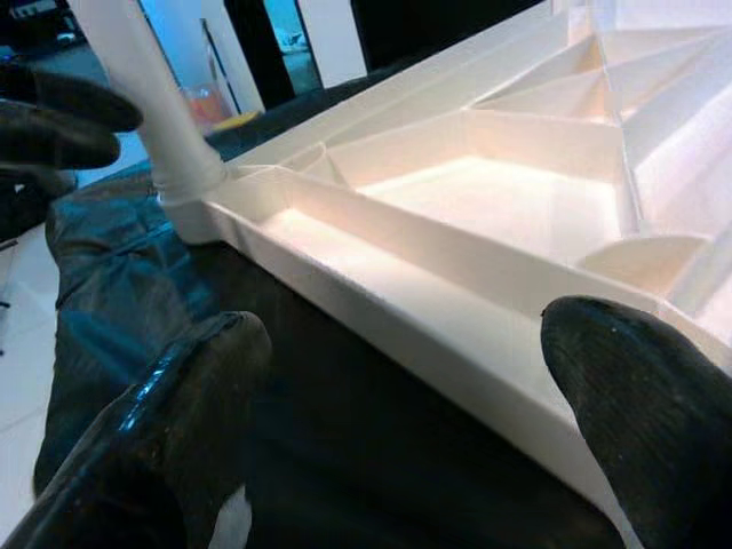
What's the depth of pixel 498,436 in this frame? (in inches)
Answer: 5.7 in
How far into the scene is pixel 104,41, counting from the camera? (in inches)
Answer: 10.9 in
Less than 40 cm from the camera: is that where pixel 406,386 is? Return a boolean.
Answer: true
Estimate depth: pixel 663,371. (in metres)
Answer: 0.067 m
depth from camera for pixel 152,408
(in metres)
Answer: 0.065 m
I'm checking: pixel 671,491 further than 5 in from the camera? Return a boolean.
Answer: false
